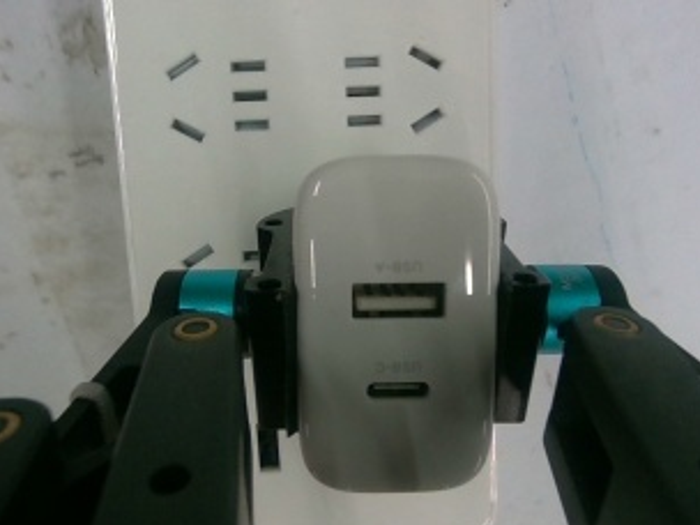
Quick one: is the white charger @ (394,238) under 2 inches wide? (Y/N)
Y
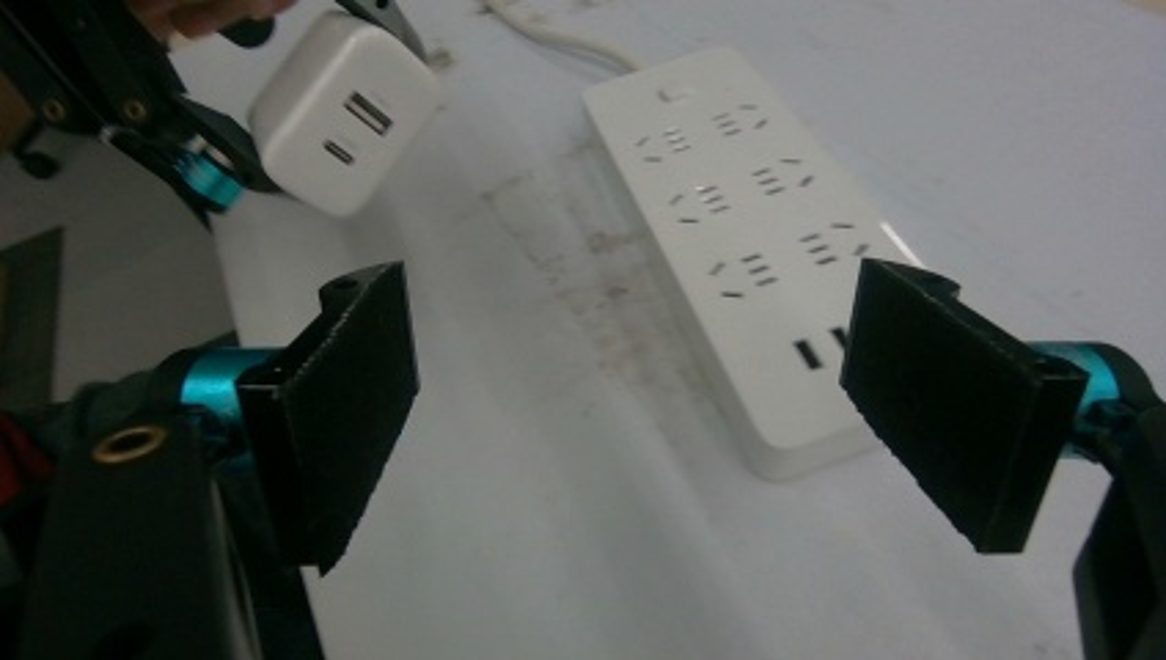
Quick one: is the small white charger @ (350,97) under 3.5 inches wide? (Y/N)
Y
